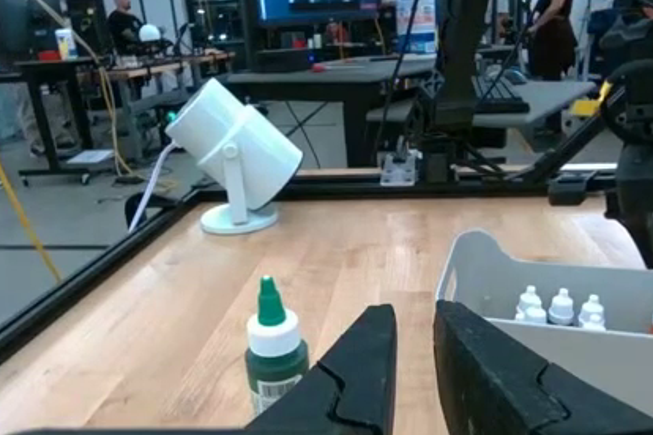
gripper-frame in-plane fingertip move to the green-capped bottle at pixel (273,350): left 5.7 cm and down 9.6 cm
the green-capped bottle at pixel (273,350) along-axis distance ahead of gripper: 13.1 cm
